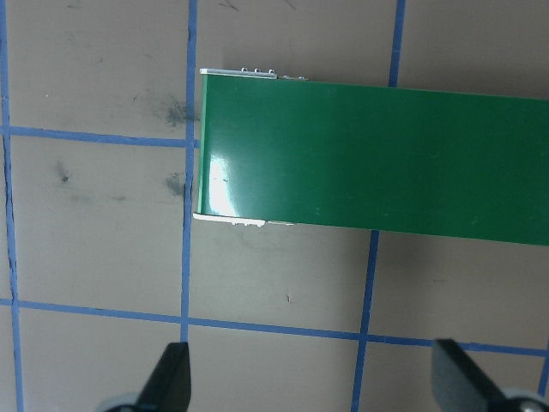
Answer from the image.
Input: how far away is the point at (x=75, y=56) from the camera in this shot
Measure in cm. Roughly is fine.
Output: approximately 49 cm
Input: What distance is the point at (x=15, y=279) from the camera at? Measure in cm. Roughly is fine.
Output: approximately 55 cm
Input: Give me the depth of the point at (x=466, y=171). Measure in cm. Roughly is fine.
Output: approximately 41 cm
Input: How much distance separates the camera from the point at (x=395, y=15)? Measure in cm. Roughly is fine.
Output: approximately 46 cm
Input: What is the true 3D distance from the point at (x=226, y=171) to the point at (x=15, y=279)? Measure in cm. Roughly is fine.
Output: approximately 36 cm
